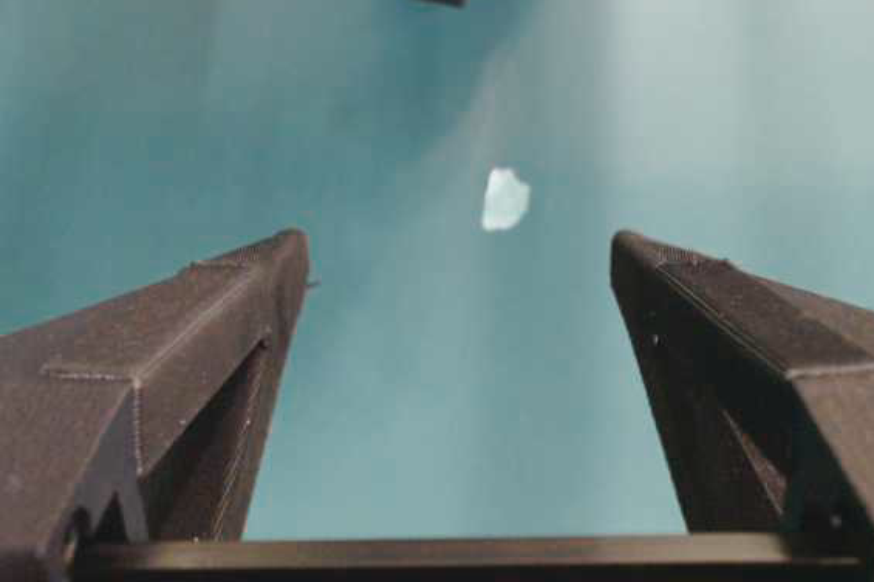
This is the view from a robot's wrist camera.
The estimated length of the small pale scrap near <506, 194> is 18 mm.
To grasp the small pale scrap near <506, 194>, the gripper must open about 13 mm.
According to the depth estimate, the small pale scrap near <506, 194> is 277 mm from the camera.
